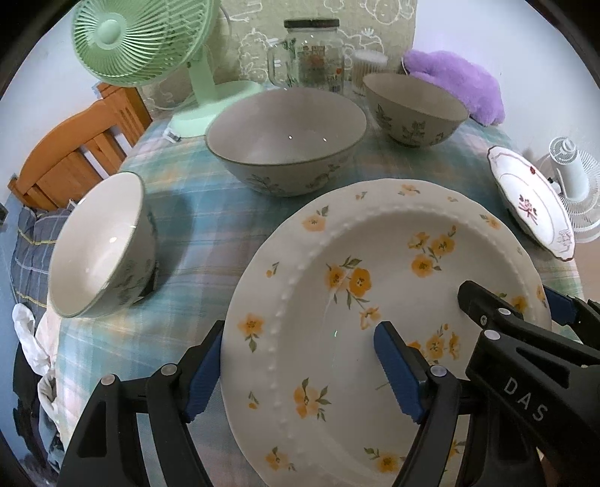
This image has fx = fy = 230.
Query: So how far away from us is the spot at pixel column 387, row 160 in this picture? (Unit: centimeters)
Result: roughly 22.4 cm
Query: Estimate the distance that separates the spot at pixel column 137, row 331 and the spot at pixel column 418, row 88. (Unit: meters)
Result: roughly 0.416 m
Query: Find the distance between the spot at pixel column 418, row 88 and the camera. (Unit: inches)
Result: roughly 8.2 in
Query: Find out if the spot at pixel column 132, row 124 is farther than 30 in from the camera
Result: no
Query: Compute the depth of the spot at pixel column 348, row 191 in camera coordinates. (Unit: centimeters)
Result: roughly 13.1 cm
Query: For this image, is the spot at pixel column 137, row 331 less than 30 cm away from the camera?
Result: yes
